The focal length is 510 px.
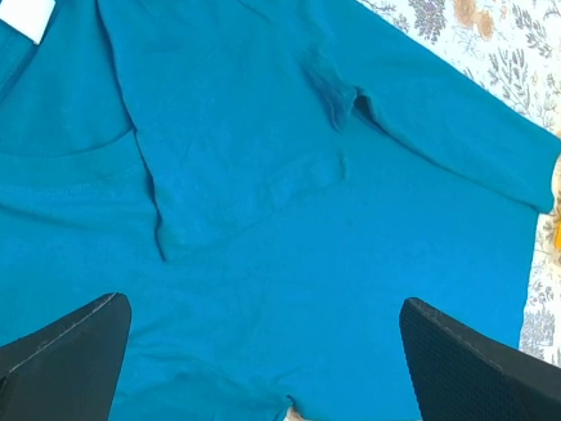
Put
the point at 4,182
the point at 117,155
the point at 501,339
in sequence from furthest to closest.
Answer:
the point at 501,339 > the point at 117,155 > the point at 4,182

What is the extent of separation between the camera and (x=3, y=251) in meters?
0.259

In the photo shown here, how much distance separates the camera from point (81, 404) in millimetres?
110

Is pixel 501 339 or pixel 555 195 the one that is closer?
pixel 501 339

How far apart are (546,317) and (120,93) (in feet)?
2.052

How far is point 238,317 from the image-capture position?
35.7 cm

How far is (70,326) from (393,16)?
414mm

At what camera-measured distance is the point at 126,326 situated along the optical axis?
15.0 cm

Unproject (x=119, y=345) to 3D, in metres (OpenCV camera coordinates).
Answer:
(-0.046, 0.038, 0.139)

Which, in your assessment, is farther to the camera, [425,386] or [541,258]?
[541,258]

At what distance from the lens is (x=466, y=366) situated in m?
0.099

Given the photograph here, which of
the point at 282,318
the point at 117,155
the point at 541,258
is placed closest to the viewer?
the point at 117,155

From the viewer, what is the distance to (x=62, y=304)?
28.0cm

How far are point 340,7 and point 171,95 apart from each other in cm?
16.6

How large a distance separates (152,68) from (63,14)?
0.055 metres

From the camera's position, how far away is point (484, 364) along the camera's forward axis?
3.60 inches

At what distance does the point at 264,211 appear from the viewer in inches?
14.34

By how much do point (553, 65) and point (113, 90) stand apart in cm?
56.6

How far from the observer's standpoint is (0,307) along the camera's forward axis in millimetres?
259

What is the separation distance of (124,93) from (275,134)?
4.52 inches

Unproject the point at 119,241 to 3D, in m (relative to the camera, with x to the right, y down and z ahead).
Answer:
(-0.097, 0.019, 0.299)

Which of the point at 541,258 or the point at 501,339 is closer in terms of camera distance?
the point at 501,339

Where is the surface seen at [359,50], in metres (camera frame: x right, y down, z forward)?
(0.063, -0.127, 0.415)
